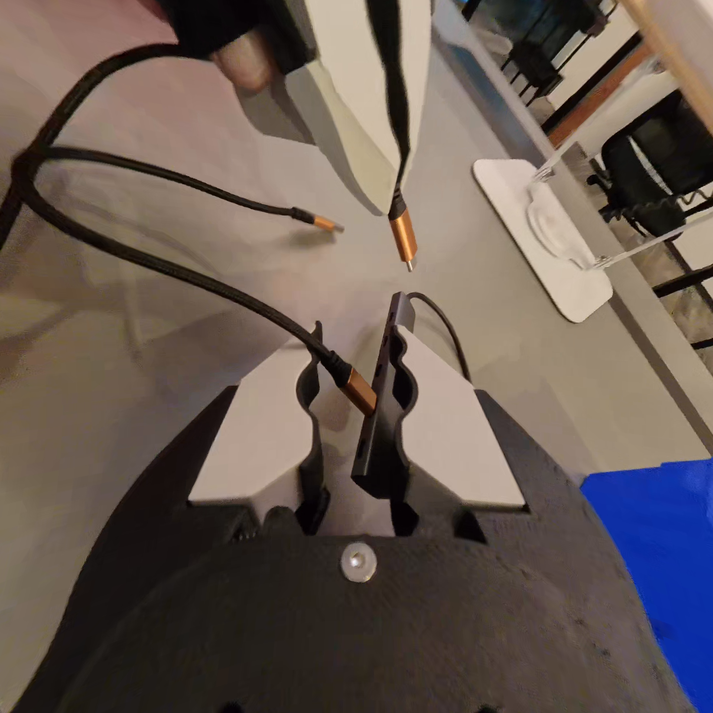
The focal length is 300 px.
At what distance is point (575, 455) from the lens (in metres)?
0.261

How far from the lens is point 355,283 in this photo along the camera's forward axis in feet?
0.701

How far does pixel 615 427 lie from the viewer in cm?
30.4

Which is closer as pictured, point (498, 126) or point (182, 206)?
point (182, 206)

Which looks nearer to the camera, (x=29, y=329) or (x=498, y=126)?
(x=29, y=329)

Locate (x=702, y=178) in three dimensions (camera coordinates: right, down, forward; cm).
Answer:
(175.0, -89.8, 151.2)

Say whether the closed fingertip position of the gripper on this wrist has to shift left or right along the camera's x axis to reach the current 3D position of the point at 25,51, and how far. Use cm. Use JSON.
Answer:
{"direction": "left", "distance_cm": 18.0}

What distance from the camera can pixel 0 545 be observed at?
0.333 feet

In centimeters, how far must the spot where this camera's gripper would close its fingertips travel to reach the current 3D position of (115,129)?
18.0

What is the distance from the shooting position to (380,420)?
125 mm

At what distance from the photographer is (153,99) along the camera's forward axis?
189mm

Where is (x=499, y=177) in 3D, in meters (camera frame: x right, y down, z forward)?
(0.177, -0.222, 0.372)

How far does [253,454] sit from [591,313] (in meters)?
0.428

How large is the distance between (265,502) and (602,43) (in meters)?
4.493

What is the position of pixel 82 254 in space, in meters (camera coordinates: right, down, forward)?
(-0.130, -0.048, 0.142)

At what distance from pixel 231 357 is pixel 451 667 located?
14.7 centimetres

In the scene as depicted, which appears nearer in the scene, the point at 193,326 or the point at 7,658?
the point at 7,658

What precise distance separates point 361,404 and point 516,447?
0.216 ft

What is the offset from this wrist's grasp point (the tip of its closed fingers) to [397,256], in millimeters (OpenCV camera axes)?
(33, -66, 90)

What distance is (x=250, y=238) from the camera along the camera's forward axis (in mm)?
187

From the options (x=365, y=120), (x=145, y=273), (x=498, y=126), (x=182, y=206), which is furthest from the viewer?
(x=498, y=126)

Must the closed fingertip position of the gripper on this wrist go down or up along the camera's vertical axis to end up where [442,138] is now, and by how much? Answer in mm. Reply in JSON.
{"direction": "up", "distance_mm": 238}

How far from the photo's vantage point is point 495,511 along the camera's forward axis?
0.202 feet

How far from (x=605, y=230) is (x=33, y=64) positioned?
0.678 metres

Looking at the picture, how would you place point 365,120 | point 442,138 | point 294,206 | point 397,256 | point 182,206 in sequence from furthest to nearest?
point 442,138 > point 397,256 > point 294,206 > point 182,206 > point 365,120

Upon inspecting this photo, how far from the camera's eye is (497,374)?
0.818 ft
